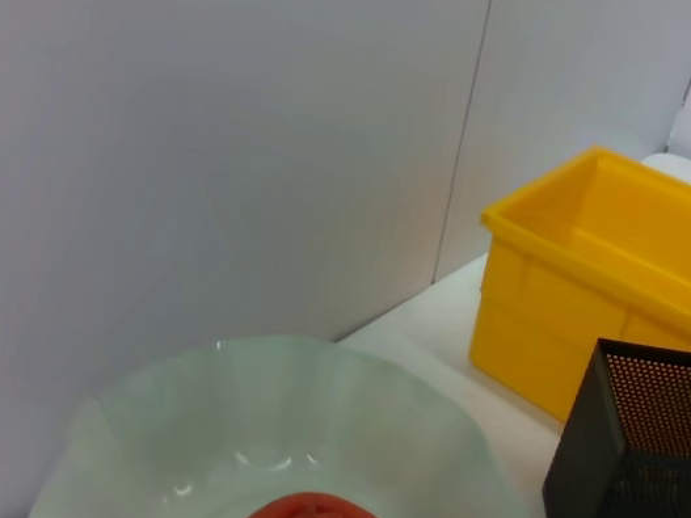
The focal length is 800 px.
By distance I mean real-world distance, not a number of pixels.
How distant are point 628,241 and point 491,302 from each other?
124mm

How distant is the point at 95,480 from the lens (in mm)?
374

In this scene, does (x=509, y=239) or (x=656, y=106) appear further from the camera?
(x=656, y=106)

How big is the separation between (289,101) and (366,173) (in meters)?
0.092

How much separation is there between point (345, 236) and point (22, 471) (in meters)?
0.221

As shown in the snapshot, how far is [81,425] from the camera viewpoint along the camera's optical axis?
37.9 centimetres

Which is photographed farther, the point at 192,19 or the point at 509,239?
the point at 509,239

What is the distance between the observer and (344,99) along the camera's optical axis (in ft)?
1.415

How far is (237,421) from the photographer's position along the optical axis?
0.436 m

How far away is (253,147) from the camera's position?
39.8cm

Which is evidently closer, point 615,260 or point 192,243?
point 192,243

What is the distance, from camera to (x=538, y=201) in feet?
1.623

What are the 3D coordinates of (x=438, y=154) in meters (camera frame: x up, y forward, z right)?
(0.070, 0.528, 0.062)

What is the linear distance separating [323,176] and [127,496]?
19.6cm

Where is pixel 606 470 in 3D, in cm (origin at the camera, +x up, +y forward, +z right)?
(-9.2, 35.3, 11.3)

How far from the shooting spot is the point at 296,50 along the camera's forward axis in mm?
389

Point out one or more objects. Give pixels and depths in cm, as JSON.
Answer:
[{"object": "trash can", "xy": [581, 278], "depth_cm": 43.3}, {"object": "pen holder", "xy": [660, 459], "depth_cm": 33.4}, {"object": "fruit plate", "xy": [161, 434], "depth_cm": 41.0}]

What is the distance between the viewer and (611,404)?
1.179 ft
